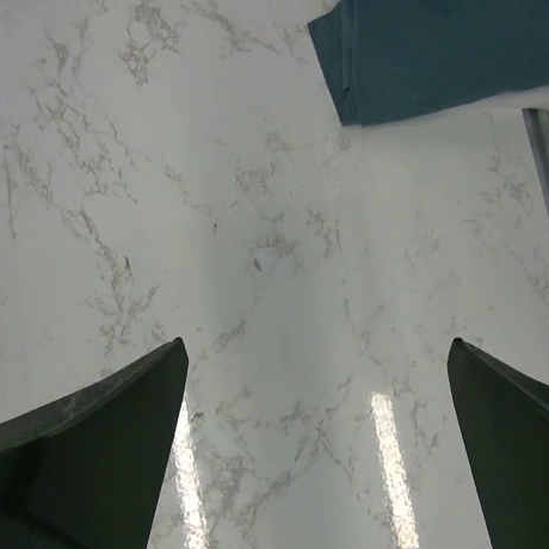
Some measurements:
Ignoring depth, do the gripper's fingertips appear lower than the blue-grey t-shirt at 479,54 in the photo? yes
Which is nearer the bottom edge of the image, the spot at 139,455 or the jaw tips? the spot at 139,455
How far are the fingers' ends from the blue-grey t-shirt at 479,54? about 35.5 cm
